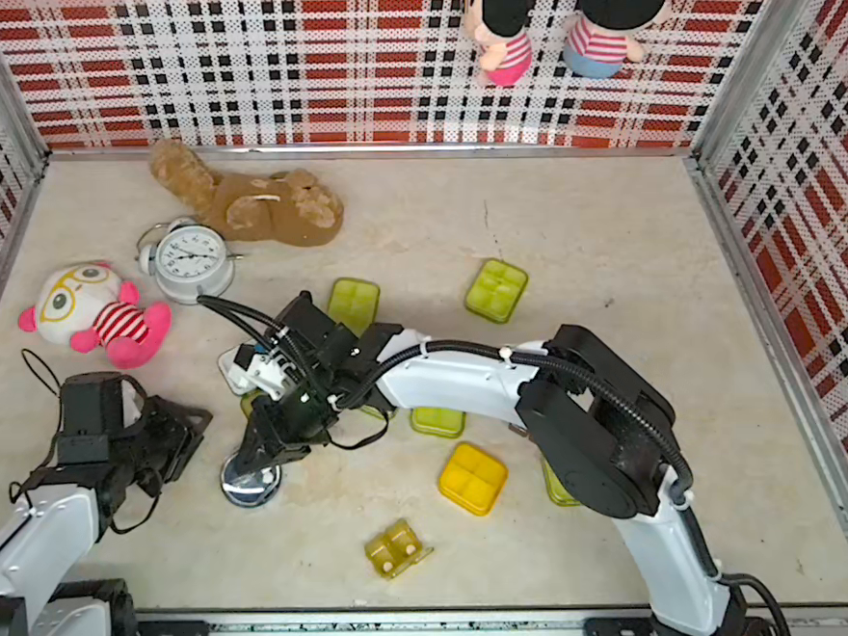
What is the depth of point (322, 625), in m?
0.783
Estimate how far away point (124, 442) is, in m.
0.756
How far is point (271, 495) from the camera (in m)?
0.851
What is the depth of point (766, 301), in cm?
110.2
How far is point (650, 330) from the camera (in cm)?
102.0
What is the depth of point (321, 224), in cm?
102.2
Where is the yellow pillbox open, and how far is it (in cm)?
(472, 480), 86.5 cm
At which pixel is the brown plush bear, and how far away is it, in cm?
(289, 207), 103.5 cm
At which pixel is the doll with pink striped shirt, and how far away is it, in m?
(498, 12), 0.973 m
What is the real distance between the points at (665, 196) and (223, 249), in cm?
74.4
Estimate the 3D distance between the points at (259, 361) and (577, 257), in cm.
54.5
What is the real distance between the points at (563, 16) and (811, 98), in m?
0.366
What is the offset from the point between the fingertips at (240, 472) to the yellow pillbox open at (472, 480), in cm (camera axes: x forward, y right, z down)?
2.5, 28.1, 1.8
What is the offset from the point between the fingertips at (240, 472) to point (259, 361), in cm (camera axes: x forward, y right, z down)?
0.6, 2.2, -13.1
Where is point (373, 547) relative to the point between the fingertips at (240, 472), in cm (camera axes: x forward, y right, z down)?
-1.4, 15.8, 8.3
